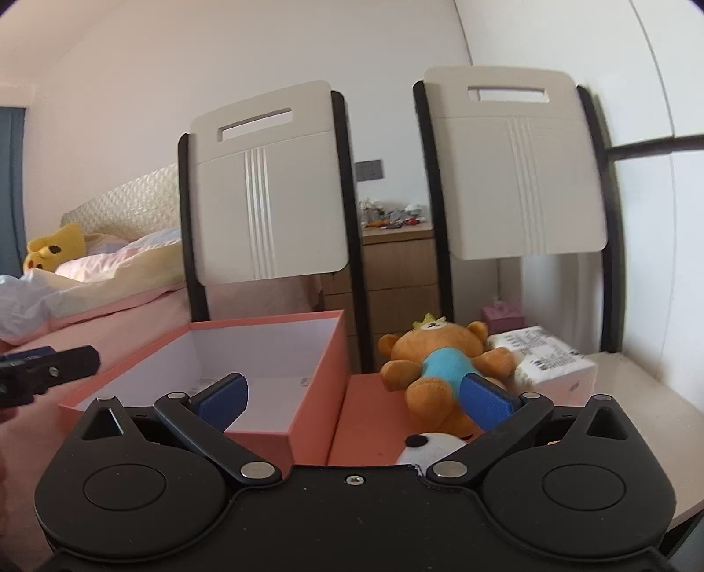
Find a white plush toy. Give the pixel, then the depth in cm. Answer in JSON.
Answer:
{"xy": [431, 447], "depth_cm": 20.2}

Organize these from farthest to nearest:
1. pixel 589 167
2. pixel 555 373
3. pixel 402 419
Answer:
1. pixel 589 167
2. pixel 402 419
3. pixel 555 373

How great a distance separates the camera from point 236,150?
508 mm

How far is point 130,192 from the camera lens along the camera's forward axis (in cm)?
135.6

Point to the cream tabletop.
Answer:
[638,405]

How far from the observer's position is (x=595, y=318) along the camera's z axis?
22.33 inches

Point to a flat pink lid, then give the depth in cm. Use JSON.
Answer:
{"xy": [370, 423], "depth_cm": 34.8}

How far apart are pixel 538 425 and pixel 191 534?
0.265 feet

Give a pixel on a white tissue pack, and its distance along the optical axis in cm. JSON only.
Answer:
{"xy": [546, 361], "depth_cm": 30.1}

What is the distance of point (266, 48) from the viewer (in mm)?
1164

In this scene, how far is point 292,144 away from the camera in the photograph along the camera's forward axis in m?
0.491

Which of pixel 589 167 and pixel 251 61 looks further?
pixel 251 61

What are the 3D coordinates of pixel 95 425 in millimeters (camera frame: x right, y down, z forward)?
(-73, 36, 64)

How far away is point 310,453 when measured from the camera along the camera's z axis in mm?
249

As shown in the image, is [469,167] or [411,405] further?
[469,167]

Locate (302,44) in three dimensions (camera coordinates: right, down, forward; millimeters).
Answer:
(-251, -1152, 1146)

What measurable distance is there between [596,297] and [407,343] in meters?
0.474

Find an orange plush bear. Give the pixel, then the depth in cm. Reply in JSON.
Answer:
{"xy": [445, 365], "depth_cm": 32.5}

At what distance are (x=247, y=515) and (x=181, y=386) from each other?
0.544 m

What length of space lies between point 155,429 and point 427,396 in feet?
0.771

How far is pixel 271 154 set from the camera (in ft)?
1.638

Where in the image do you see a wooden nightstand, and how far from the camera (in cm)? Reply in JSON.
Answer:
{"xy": [396, 264], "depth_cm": 96.3}

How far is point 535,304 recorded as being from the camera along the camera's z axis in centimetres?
93.2
